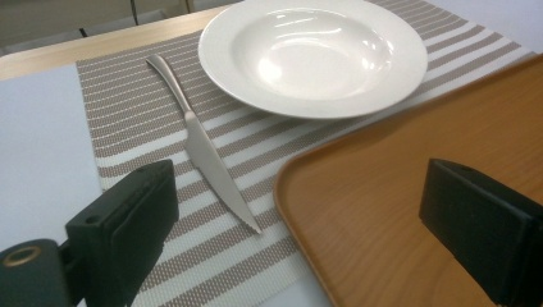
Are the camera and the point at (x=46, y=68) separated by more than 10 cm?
yes
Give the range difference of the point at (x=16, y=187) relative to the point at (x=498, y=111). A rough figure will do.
-5 cm
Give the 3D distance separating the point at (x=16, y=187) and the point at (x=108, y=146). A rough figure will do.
7 cm
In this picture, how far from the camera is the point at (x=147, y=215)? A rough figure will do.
7 cm
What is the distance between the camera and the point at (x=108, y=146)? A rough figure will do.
23 cm
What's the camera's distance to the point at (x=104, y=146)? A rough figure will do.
23 cm
